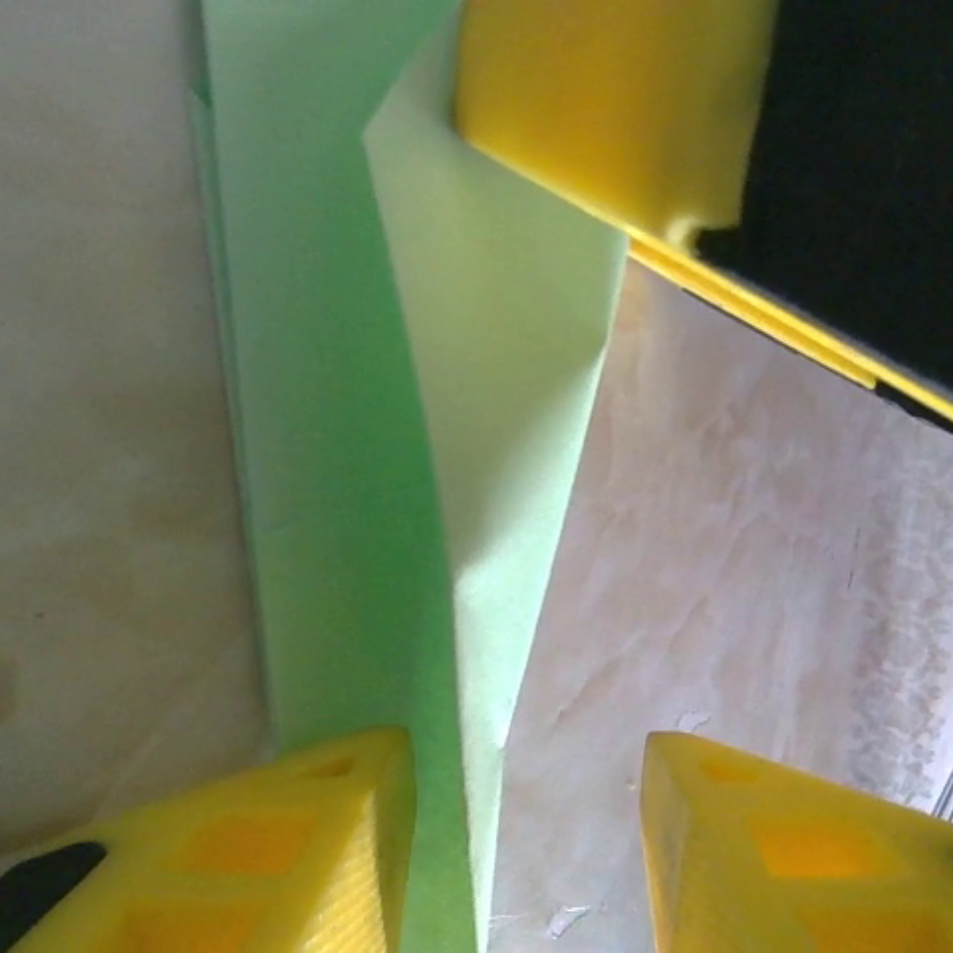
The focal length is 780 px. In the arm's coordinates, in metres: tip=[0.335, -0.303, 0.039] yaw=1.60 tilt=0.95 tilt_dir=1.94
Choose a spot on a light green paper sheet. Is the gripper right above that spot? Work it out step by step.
Light green paper sheet: at (402, 584)
Where the gripper would land: (407, 717)
Gap right in the image ≈ 0.000 m
Gap up in the image ≈ 0.019 m
Image right, in the arm's axes = (cos(yaw), sin(yaw)) = (cos(1.60), sin(1.60)) = (-0.029, 1.000)
Image up, in the arm's axes = (-sin(yaw), cos(yaw)) = (-1.000, -0.029)
Move = gap right * image right + gap up * image up = 0.000 * (-0.029, 1.000) + 0.019 * (-1.000, -0.029) = (-0.019, -0.001) m
Target = tip + move = (0.335, -0.303) + (-0.019, -0.001) = (0.316, -0.304) m
Distance to move = sqrt((-0.019)^2 + (-0.001)^2) = 0.019 m
Lined up (within 0.02 m)? 0.019 < 0.02, so yes
